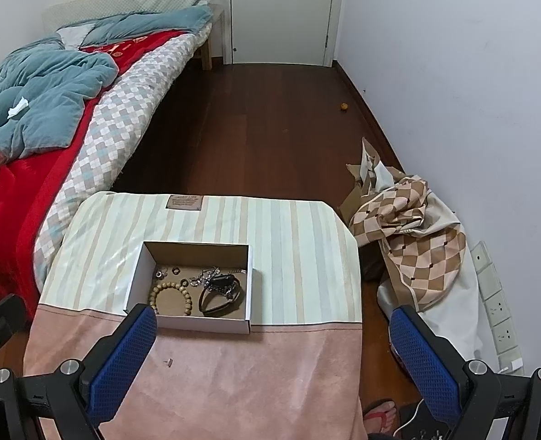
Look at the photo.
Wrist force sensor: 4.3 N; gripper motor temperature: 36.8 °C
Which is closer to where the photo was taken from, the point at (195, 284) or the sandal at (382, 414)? the point at (195, 284)
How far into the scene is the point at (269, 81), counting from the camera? approx. 193.9 centimetres
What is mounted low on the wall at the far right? It is a white power strip with several sockets.
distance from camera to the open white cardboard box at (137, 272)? approx. 39.3 centimetres
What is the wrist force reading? 4.3 N
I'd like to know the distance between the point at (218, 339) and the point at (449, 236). approx. 71.1 centimetres
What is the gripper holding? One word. Nothing
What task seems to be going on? The gripper seems to be sorting small accessories into or out of a box.
